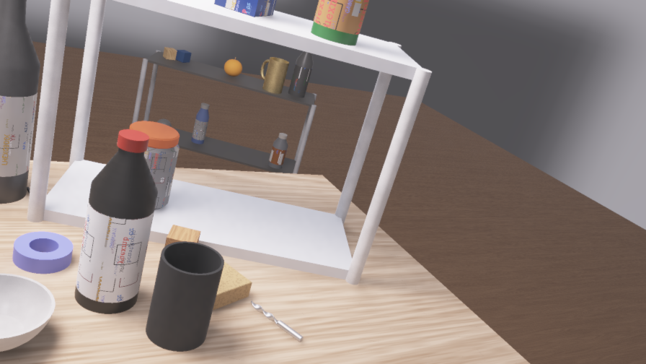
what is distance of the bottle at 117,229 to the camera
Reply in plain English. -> 61.9 cm, roughly.
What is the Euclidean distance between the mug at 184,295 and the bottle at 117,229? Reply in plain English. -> Around 9.8 cm, point to point.
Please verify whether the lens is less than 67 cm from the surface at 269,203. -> No.
